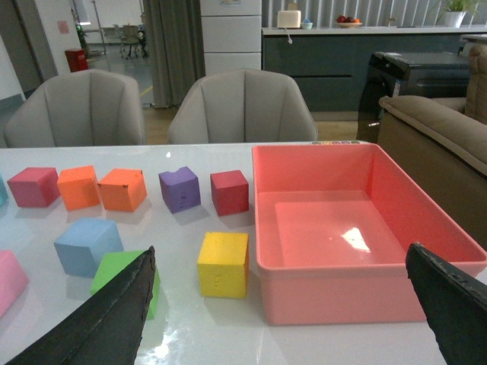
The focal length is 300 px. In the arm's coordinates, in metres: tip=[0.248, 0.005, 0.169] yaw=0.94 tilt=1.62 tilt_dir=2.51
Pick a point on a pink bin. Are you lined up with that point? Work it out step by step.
Pink bin: pixel (456, 251)
Spot straight below the gripper: below the picture
Gap right in the picture ≈ 0.240 m
Gap up in the picture ≈ 0.205 m
Picture right, in the arm's axes = (cos(yaw), sin(yaw)) = (cos(0.94), sin(0.94)) = (0.590, 0.808)
Picture up, in the arm's axes = (-sin(yaw), cos(yaw)) = (-0.808, 0.590)
Move = gap right · picture right + gap up · picture up = 0.240 · (0.590, 0.808) + 0.205 · (-0.808, 0.590) = (-0.024, 0.315) m
Goal = tip + move = (0.248, 0.005) + (-0.024, 0.315) = (0.224, 0.320) m
Distance to move = √((-0.024)² + 0.315²) = 0.316 m
Lined up (within 0.02 m)? 0.316 ≥ 0.02, so no
